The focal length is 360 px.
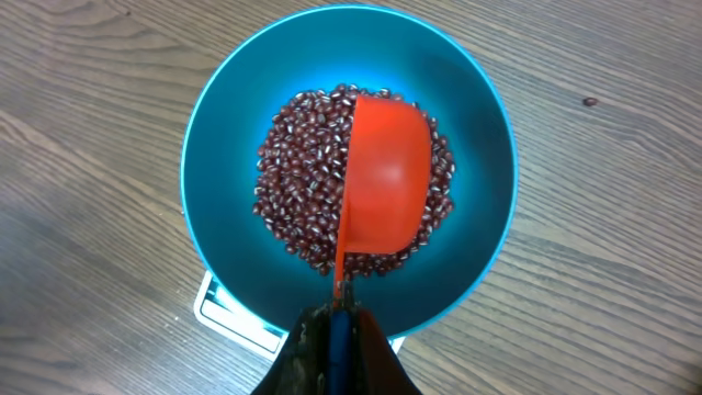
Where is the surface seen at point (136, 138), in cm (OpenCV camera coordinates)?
(-17.7, -4.8, 29.7)

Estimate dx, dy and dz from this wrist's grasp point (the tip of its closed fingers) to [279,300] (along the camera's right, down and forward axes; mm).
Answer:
(-38, 22, 101)

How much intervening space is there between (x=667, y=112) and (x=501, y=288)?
0.170 meters

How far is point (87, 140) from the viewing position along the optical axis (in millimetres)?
302

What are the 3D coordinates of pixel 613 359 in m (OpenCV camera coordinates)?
(0.190, 0.117, 0.251)

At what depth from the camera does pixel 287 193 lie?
0.737 ft

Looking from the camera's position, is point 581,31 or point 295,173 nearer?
point 295,173

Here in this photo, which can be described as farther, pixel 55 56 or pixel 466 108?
pixel 55 56

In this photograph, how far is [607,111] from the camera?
10.01 inches

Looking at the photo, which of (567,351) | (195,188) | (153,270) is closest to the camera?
(195,188)

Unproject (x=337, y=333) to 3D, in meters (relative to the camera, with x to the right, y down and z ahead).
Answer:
(-0.002, 0.030, 0.078)

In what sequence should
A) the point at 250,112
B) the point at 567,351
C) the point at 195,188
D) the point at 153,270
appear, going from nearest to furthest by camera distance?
1. the point at 195,188
2. the point at 250,112
3. the point at 567,351
4. the point at 153,270

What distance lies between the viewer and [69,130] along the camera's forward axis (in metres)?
0.304

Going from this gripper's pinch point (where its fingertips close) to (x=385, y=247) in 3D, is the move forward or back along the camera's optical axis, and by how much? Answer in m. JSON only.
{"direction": "forward", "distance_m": 0.032}

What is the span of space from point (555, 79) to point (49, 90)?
0.415 metres

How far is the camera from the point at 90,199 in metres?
0.301

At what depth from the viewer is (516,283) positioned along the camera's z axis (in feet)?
0.853

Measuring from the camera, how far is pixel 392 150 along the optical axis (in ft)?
0.392

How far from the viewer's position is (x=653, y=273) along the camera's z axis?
0.249 meters

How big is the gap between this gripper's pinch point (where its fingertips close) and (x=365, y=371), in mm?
36

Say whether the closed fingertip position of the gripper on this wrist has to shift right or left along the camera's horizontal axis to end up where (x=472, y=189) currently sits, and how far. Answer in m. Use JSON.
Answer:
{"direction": "right", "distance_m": 0.072}

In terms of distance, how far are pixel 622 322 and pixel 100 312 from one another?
40.8 centimetres

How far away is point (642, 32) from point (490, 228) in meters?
0.208

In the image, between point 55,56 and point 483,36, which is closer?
point 483,36

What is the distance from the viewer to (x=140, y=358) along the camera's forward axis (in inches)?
11.56

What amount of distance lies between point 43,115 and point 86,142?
1.89 inches

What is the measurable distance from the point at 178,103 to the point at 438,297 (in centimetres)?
25.3
